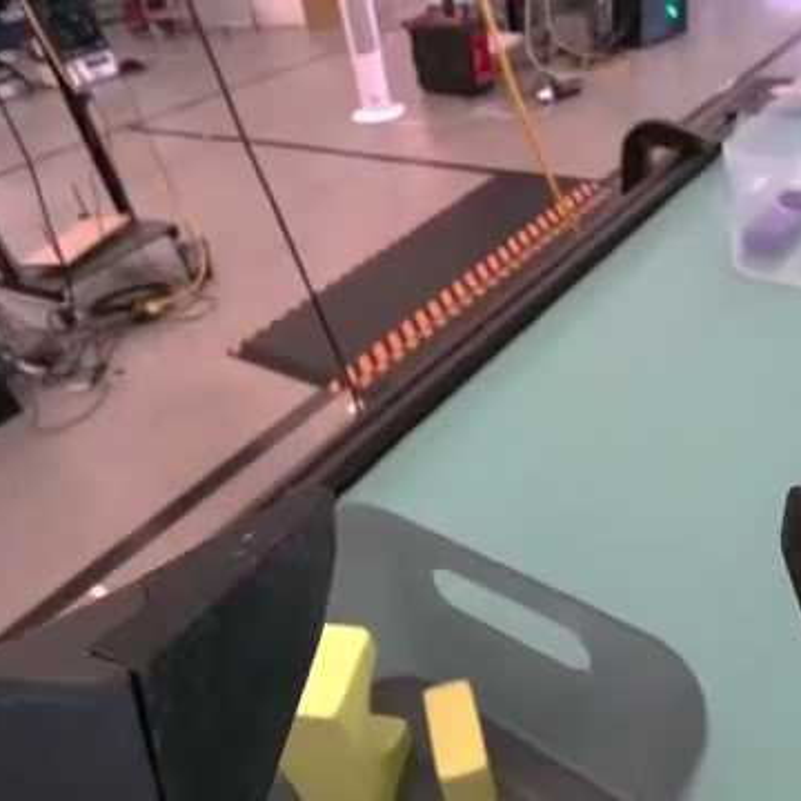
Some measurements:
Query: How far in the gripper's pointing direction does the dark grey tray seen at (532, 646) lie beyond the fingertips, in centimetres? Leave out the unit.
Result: 8.4
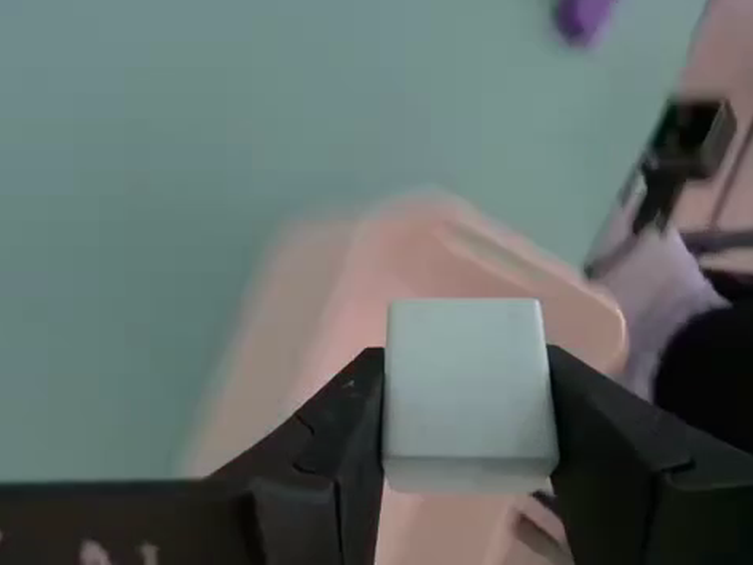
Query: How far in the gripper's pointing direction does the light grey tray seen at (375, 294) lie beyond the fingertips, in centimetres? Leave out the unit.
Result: 12.8
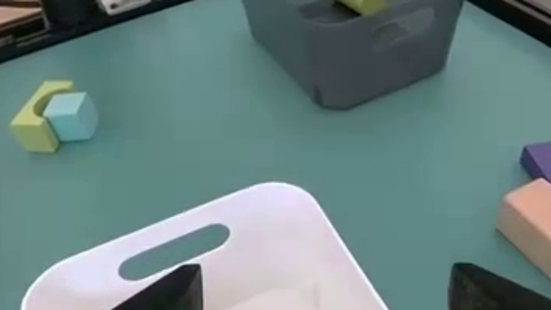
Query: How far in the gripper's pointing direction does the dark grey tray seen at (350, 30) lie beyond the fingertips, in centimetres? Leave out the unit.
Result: 26.3
